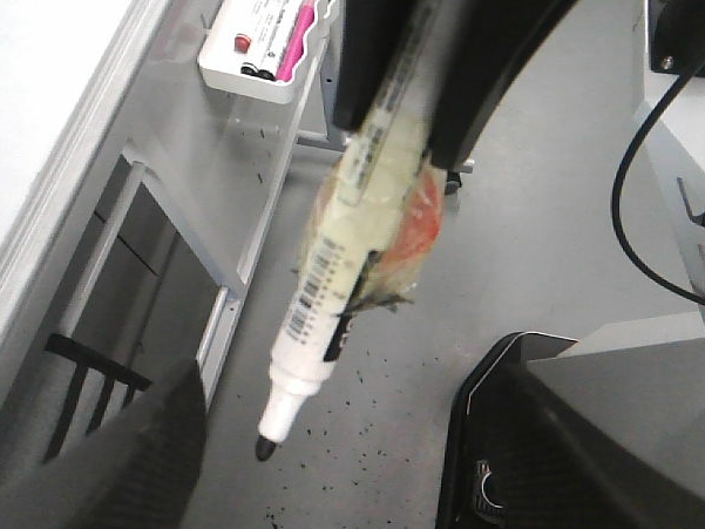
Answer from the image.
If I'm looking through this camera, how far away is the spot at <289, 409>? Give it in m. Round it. 0.13m.
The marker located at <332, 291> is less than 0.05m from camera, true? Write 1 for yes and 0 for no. 0
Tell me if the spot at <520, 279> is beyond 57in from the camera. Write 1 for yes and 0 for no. 0
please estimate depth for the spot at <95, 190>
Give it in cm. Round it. 33cm.
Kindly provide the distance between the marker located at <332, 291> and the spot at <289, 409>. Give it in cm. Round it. 3cm.
